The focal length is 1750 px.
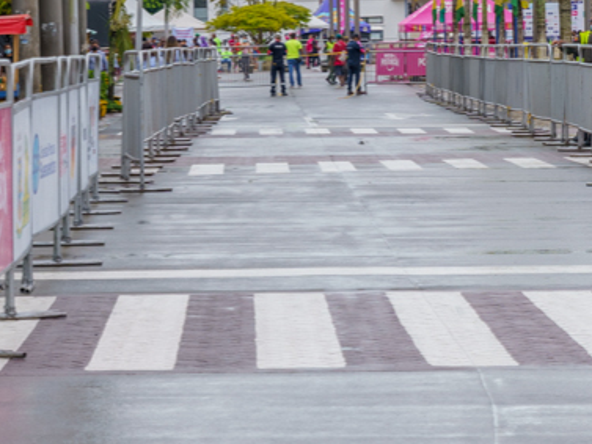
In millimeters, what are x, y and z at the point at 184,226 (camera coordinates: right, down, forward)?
(-1178, 49, 18418)

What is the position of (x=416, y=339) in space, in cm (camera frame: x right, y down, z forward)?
(76, 74, 1102)

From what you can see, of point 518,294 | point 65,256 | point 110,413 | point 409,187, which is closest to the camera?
point 110,413

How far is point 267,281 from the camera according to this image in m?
14.0

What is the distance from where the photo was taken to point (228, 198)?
71.4 ft

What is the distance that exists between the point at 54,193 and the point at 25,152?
2260 mm

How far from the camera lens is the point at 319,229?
17901 mm

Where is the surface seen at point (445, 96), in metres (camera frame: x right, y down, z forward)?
(4.30, -3.63, 50.51)

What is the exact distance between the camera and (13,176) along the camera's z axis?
11761 mm

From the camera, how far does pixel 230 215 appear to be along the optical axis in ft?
64.2

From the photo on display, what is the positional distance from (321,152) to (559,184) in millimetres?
7724

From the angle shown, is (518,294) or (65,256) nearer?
(518,294)

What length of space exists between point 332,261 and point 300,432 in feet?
22.9

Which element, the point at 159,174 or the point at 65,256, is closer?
the point at 65,256

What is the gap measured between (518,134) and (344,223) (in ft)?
54.2

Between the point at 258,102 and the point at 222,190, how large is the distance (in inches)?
1255

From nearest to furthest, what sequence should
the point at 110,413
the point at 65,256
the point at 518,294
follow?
the point at 110,413 < the point at 518,294 < the point at 65,256

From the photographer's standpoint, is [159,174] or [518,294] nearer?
[518,294]

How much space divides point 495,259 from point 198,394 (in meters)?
6.36

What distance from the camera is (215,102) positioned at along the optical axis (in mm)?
46086

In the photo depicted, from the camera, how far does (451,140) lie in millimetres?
33061

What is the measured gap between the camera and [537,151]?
2962cm

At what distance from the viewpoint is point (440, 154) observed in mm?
29234
